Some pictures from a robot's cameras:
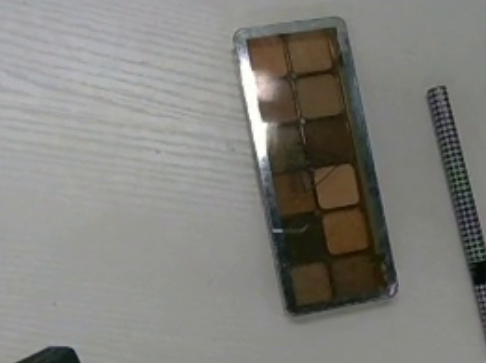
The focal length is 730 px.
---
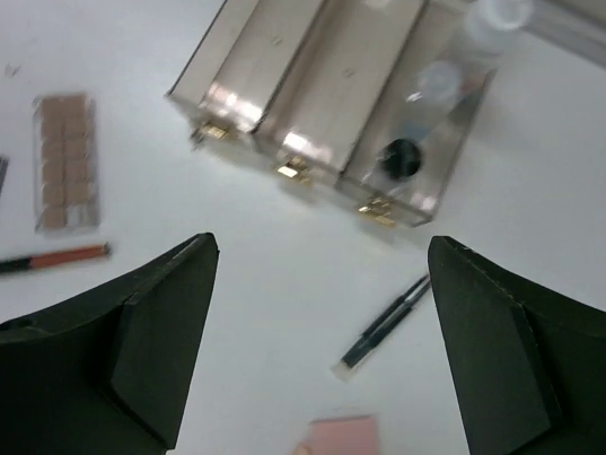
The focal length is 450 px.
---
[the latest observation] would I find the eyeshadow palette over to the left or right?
left
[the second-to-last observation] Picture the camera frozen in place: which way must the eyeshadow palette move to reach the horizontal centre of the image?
left
